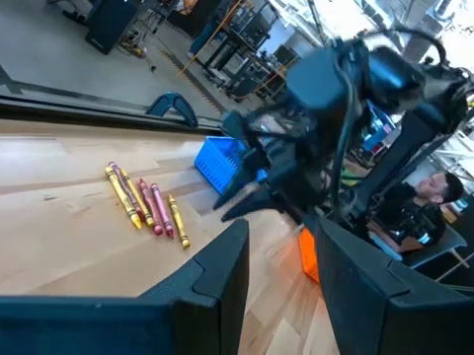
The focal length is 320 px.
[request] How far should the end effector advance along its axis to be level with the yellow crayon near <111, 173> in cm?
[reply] Roughly 26.1 cm.
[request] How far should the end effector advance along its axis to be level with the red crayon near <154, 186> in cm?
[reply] Roughly 29.8 cm.
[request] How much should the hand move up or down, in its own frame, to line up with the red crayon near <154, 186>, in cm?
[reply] It's 9.7 cm down in the gripper's frame.
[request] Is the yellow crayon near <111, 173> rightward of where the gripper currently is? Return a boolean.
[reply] False
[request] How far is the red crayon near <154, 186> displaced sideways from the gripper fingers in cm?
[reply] 14.7 cm left, approximately.
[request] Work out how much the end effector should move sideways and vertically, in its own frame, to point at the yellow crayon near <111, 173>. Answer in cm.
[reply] You'd move 18.4 cm left and 6.5 cm down.
